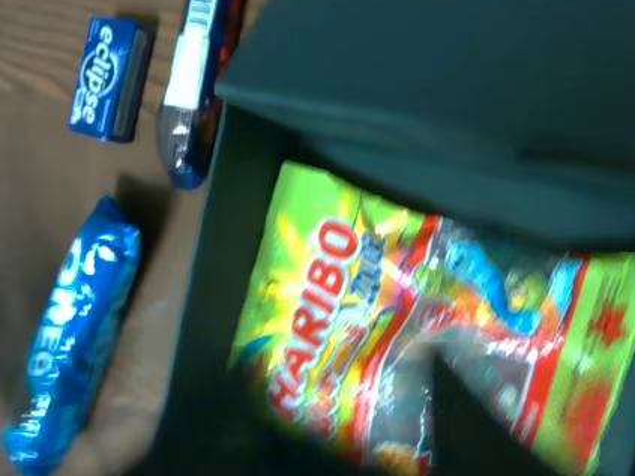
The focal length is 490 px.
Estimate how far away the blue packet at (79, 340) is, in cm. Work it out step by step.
True size: about 4.5 cm
Edges: (40, 325), (110, 352)
Size in the image = sqrt((110 - 40)^2 + (352 - 325)^2) = 75 px
Depth = focal length * true size / size in the image = 490 * 4.5 / 75 = 29.4 cm
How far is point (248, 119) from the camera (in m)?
0.220
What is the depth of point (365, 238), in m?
0.237
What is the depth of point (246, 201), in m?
0.234
